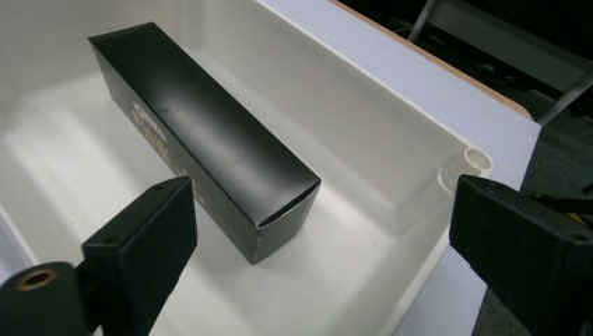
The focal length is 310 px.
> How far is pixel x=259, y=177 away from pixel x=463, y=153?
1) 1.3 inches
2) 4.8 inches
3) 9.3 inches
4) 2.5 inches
2) 4.8 inches
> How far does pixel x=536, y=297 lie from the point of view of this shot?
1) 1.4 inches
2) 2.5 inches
2) 2.5 inches
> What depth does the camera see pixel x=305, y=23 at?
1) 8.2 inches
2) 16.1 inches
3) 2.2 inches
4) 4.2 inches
2) 16.1 inches
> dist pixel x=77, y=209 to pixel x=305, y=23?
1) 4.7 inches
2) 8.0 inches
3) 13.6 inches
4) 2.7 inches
3) 13.6 inches
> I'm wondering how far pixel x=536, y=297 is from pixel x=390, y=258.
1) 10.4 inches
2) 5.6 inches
2) 5.6 inches
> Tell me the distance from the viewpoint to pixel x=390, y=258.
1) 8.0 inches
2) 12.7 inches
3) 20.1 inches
1) 8.0 inches
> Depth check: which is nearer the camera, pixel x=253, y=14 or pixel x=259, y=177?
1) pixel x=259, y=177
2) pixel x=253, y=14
1) pixel x=259, y=177
